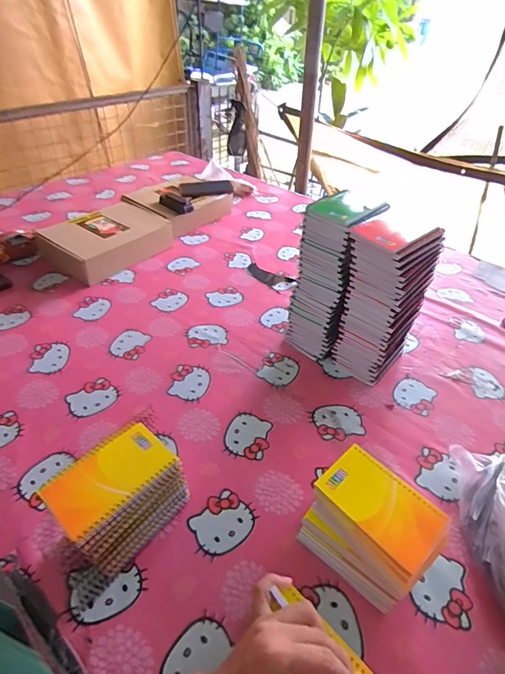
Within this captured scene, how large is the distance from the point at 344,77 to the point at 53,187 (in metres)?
1.894

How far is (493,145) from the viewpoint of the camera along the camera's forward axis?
1480 millimetres

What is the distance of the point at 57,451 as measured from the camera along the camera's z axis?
64.1 cm

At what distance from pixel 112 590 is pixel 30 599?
0.093 metres

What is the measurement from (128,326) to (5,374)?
23.6cm

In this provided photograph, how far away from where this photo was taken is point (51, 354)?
802 millimetres

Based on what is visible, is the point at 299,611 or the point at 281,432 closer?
the point at 299,611

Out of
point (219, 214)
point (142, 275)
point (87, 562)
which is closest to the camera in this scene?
point (87, 562)

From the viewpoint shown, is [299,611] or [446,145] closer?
[299,611]

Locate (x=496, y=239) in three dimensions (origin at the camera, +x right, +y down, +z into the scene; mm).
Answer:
(1001, -401, 1617)

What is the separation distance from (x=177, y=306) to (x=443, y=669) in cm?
74.2

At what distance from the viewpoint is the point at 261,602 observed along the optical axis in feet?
1.220

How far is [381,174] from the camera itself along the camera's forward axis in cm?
183.8

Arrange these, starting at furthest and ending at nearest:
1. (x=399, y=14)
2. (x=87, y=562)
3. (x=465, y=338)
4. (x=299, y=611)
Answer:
(x=399, y=14), (x=465, y=338), (x=87, y=562), (x=299, y=611)

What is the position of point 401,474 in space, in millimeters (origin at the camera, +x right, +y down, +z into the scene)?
(225, 206, 610)

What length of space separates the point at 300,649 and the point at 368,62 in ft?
7.869

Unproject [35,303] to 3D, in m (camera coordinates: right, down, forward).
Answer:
(-0.487, -0.077, 0.928)

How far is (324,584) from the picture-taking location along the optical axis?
0.507m

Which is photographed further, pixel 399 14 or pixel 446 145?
pixel 399 14

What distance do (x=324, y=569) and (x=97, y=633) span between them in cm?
26.6

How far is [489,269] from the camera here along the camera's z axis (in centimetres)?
109.0

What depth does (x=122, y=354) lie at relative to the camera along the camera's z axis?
0.807m

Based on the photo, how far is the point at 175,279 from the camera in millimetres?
1003
